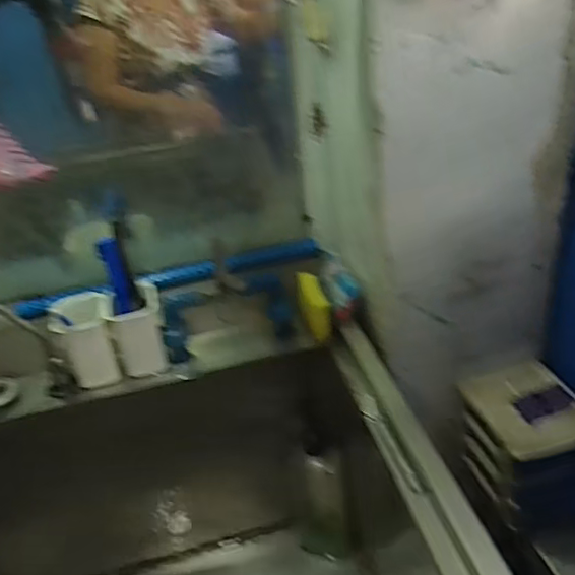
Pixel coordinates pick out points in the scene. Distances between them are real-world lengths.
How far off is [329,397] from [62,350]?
0.430m

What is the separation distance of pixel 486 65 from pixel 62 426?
0.890 meters

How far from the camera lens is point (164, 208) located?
3.293ft

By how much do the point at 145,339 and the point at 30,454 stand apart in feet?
1.116

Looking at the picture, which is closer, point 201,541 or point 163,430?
point 201,541

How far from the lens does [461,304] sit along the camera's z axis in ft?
2.776

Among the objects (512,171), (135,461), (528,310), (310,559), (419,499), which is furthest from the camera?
(135,461)

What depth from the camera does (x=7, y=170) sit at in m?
0.548

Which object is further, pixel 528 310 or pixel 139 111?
pixel 139 111

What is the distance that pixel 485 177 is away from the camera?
0.751 m

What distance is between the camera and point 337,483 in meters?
1.007

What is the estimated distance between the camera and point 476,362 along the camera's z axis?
91.9cm

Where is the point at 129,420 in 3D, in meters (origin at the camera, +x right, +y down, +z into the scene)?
(-0.312, 0.262, 1.185)

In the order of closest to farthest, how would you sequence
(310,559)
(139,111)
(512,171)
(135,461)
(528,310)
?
(512,171)
(528,310)
(310,559)
(135,461)
(139,111)

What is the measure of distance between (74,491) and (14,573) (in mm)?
163

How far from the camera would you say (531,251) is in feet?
2.739

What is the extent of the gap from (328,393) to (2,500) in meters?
0.579

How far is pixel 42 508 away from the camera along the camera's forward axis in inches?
42.85

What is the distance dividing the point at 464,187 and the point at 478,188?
0.023 m

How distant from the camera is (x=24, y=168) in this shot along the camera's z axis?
1.808 feet

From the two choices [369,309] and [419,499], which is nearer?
[419,499]

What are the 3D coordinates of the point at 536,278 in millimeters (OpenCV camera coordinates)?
(360, -12, 865)

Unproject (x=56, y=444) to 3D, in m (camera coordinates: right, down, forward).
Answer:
(-0.412, 0.280, 1.068)
